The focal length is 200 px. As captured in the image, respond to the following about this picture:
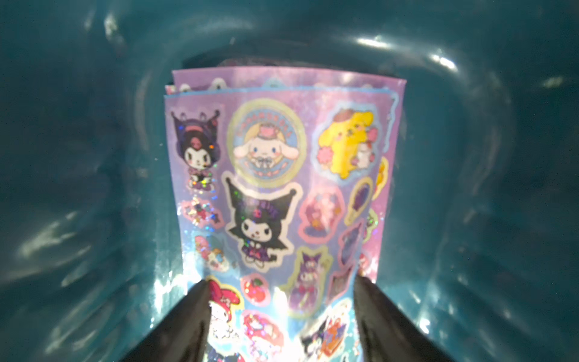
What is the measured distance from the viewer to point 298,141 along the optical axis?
0.212ft

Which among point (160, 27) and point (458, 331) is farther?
point (458, 331)

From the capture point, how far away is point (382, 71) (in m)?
0.07

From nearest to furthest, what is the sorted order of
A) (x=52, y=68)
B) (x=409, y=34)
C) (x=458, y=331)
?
(x=52, y=68) → (x=409, y=34) → (x=458, y=331)

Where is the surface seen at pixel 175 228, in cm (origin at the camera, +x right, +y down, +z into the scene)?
(-4.7, 2.2, 8.8)

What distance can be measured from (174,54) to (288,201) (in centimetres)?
6.1

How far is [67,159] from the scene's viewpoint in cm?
5.5

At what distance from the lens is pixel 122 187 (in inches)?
2.84

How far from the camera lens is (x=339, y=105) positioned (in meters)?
0.06

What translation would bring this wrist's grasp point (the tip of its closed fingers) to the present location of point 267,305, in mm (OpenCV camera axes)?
(-7, -1, -14)

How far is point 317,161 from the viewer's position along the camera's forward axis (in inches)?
2.65

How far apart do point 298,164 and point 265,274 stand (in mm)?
42

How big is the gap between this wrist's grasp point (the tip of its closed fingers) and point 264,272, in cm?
2.5

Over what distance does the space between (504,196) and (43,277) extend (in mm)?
151

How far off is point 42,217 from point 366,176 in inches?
3.76

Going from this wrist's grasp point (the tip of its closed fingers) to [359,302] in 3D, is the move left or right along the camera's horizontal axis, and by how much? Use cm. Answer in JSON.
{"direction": "right", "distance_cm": 3.4}

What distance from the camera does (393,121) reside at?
0.241 feet

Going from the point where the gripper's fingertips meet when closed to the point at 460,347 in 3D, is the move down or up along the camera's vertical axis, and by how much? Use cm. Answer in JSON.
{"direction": "down", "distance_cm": 2.0}

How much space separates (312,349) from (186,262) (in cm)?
6.5

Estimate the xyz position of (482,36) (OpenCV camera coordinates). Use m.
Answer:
(0.064, -0.040, 0.064)

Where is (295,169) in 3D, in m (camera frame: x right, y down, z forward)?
(0.004, -0.002, 0.067)

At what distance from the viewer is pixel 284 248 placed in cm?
7.4

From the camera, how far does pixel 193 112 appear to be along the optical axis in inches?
2.63

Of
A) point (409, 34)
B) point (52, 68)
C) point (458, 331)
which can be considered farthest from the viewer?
point (458, 331)

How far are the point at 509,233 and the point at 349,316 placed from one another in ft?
0.23

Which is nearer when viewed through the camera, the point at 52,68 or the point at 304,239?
the point at 52,68

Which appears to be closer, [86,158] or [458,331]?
[86,158]
